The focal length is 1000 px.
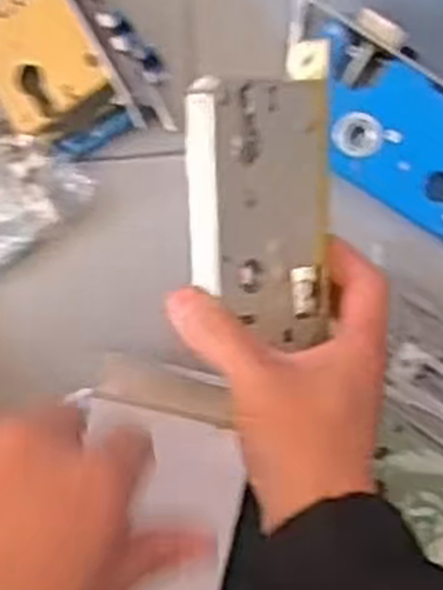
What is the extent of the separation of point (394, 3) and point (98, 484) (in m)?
0.384

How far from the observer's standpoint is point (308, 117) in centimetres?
40.5

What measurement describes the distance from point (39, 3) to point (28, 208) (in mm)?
111

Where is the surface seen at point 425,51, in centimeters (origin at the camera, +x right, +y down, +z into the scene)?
(11.1, -13.2, 55.3)

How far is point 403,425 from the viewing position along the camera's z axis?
0.528 meters

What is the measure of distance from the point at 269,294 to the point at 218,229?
0.038 m

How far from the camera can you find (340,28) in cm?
52.4

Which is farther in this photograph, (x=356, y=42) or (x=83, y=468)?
(x=356, y=42)

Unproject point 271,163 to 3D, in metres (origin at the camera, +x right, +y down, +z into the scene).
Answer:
(0.019, -0.051, 0.393)

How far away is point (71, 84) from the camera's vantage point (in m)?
0.509

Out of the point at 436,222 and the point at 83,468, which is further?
the point at 436,222

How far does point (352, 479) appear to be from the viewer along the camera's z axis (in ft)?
1.156

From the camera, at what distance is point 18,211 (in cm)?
55.3

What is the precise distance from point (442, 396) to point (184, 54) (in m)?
0.238

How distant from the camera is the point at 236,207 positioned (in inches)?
15.11

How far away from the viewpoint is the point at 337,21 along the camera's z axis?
52.1 centimetres

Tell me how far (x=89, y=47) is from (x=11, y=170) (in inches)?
3.50

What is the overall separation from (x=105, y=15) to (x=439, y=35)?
0.180m

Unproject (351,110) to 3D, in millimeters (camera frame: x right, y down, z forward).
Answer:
(68, -96, 530)

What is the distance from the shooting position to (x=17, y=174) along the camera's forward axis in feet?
1.807
